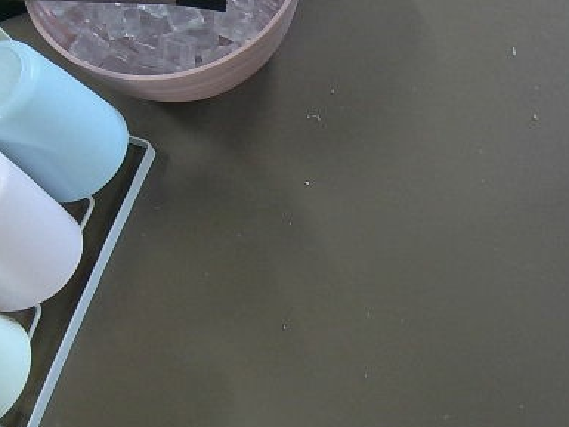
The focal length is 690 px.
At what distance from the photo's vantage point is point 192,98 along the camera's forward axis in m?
0.51

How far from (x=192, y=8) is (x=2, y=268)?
0.728 feet

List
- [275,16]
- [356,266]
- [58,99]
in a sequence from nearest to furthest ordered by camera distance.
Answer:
[58,99]
[275,16]
[356,266]

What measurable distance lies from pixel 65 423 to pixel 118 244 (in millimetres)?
132

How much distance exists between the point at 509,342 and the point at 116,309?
0.28 metres

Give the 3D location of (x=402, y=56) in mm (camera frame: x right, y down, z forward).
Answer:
(94, -124, 547)

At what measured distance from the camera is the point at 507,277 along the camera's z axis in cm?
47.8

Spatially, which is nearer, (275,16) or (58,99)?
(58,99)

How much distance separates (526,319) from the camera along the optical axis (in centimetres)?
46.6

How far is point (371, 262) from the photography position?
494 mm

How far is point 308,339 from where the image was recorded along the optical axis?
1.577 feet

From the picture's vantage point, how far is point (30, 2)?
0.48 meters

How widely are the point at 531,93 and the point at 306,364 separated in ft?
0.88

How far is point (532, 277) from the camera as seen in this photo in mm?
476

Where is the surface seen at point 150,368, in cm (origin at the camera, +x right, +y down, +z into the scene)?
(-9.4, 11.0, 48.8)

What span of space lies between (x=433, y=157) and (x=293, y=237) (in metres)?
0.12

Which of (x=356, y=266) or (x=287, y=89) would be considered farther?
(x=287, y=89)

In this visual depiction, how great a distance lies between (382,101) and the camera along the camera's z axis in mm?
536

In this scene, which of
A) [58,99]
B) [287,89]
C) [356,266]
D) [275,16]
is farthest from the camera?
[287,89]

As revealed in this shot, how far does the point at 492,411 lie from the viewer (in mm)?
449

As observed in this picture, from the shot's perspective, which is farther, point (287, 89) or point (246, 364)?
point (287, 89)

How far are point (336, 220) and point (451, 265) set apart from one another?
0.295ft

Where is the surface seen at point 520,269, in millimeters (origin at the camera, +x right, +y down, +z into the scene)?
(168, 40, 478)
